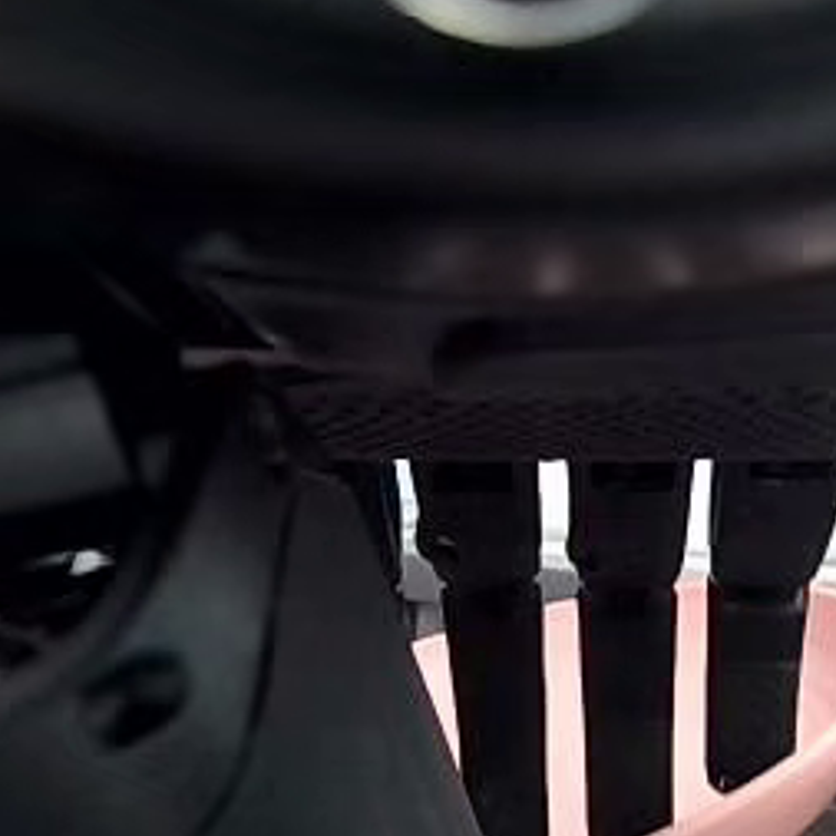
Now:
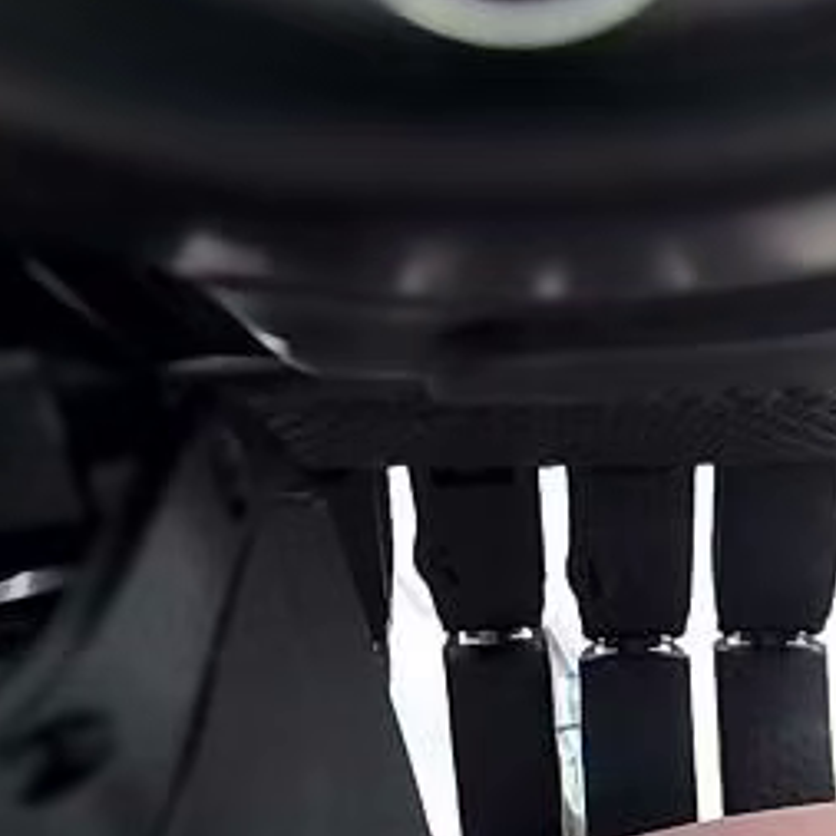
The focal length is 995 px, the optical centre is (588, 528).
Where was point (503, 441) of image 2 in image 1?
on the gripper
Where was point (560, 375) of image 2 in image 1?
on the gripper
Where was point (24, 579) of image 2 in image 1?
moved
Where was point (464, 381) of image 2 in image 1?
on the gripper
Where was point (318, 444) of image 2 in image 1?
on the gripper
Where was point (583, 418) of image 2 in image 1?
on the gripper
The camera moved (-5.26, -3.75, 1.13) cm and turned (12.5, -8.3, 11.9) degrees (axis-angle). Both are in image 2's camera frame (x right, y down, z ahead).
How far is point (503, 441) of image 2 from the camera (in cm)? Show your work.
Match in image 1: it moves with the camera, so can't triangulate
Depth by eye ≈ 8.5 cm
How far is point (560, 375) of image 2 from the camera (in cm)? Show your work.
Match in image 1: it moves with the camera, so can't triangulate
Depth by eye ≈ 6.3 cm
